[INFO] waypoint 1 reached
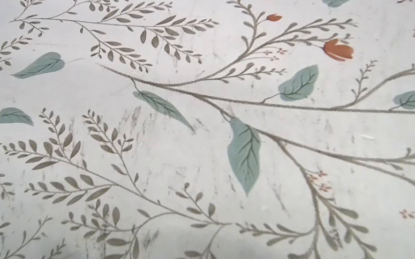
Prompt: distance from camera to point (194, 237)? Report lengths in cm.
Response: 15.3

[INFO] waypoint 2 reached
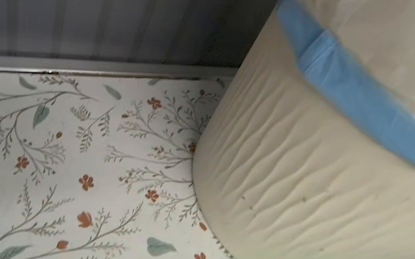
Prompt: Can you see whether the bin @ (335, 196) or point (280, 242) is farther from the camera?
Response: point (280, 242)

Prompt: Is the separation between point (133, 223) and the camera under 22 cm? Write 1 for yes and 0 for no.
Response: 0

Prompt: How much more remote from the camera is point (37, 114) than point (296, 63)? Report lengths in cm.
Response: 12.9

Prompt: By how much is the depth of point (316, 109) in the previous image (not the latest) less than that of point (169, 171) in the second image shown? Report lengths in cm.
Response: 22.7

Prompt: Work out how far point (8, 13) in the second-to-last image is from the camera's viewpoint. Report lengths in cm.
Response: 23.5

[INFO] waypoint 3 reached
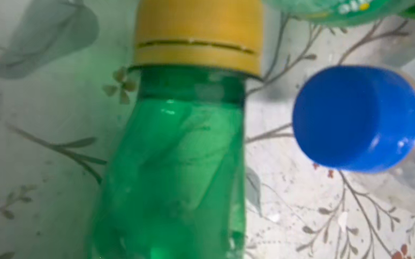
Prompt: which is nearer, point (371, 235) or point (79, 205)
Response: point (79, 205)

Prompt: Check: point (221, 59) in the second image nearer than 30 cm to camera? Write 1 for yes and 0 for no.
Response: 0

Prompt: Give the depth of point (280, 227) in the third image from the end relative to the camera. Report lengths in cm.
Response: 15.9

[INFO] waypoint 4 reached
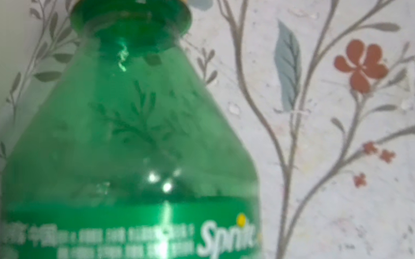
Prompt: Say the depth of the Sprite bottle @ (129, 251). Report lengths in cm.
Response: 5.8

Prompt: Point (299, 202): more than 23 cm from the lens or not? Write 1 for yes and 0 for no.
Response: 0

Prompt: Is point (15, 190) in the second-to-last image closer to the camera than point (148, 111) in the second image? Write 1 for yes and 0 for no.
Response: 1

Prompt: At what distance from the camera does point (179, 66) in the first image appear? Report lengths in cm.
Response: 21.2

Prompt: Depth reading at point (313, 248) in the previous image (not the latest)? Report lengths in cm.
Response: 17.3

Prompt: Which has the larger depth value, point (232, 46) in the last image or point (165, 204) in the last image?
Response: point (232, 46) in the last image

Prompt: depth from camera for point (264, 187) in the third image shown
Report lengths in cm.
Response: 15.1

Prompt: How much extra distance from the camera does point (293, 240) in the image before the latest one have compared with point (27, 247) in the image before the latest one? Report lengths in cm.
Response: 6.9

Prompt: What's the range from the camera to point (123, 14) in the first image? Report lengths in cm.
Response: 23.8

